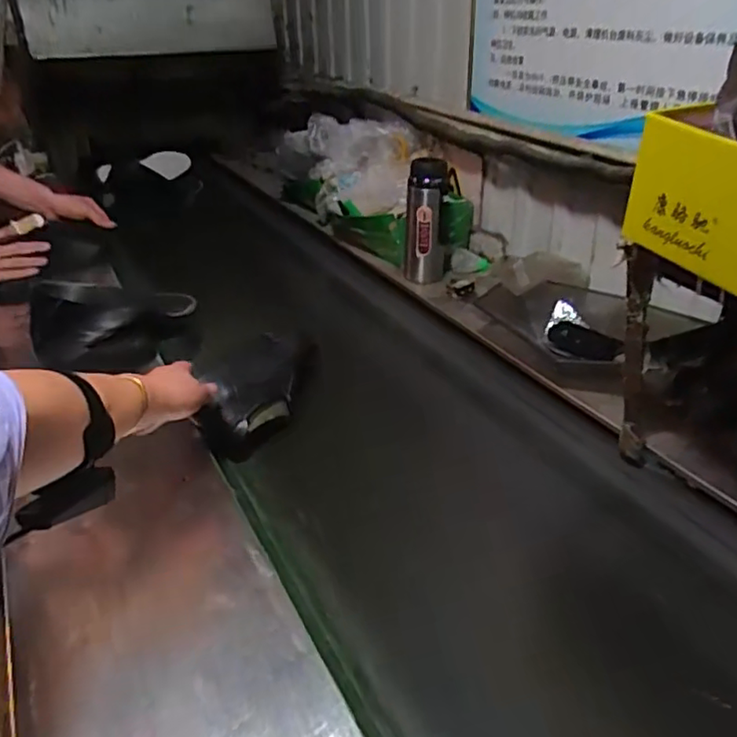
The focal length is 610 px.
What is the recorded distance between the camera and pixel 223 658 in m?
0.498

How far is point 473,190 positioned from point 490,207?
0.267 ft

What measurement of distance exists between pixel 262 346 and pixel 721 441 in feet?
2.099

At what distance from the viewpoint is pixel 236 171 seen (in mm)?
2072

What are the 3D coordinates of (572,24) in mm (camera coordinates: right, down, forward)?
(325, -548, 964)

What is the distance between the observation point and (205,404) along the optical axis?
661 millimetres

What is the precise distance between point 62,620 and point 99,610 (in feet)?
0.099

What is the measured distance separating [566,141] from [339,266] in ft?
1.659

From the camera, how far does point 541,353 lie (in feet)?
3.103

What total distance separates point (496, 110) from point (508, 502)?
30.17 inches

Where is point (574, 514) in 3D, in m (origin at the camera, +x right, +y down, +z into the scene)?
(0.255, 0.181, 0.750)

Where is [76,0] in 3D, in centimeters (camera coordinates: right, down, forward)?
(-64.8, -81.7, 134.3)

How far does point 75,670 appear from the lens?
495mm

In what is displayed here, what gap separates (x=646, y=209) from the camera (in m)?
0.581

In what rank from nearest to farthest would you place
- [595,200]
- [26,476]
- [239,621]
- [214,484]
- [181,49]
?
[26,476]
[239,621]
[214,484]
[595,200]
[181,49]

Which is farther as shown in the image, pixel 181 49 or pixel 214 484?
pixel 181 49

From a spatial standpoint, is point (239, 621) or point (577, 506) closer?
point (239, 621)

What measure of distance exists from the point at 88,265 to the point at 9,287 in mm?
166

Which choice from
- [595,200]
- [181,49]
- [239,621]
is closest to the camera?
[239,621]

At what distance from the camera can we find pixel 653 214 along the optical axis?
0.575 m

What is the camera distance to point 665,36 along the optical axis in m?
0.831

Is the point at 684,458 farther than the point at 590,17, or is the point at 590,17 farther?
the point at 590,17

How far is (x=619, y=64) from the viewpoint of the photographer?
912 mm
